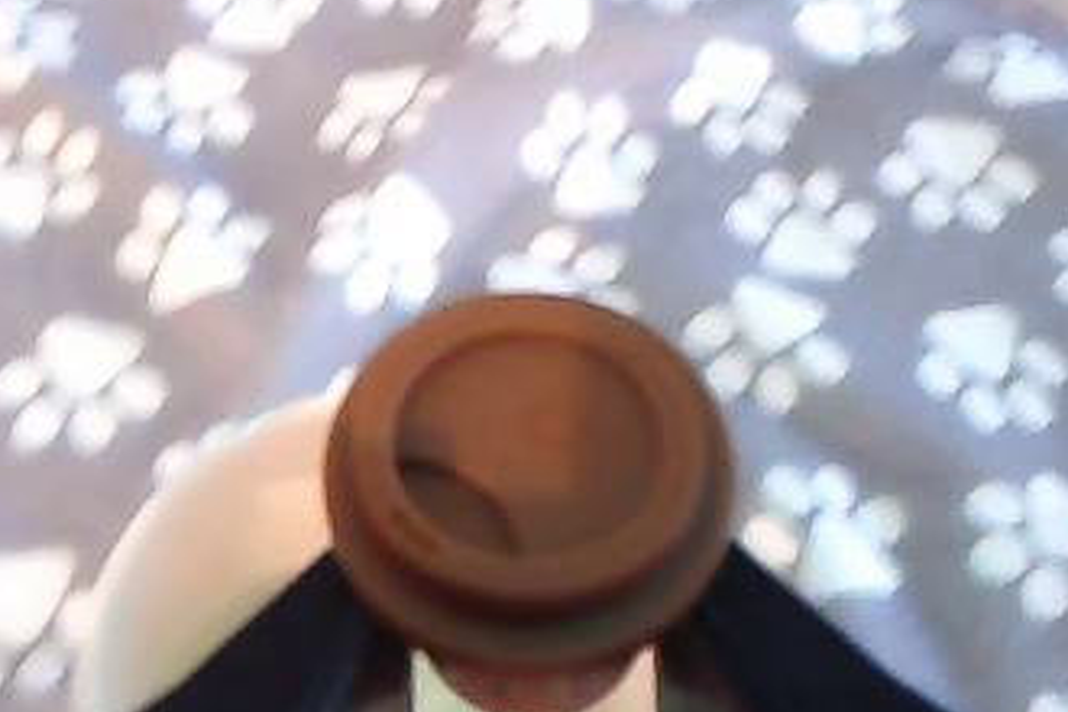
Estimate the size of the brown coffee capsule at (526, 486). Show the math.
Real size ≈ 2.7 cm
Endpoints: (391, 627), (665, 343)
Apparent size = √((665 - 391)² + (627 - 343)²) = 395 px
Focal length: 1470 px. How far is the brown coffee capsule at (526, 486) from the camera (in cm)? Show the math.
Depth = focal length × real size / apparent size = 1470 × 2.7 / 395 = 10.0 cm
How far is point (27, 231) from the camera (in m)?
0.330
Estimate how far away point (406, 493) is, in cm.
9.8
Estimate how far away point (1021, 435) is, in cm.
31.0
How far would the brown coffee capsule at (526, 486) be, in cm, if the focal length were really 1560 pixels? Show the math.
Depth = focal length × real size / apparent size = 1560 × 2.7 / 395 = 10.7 cm
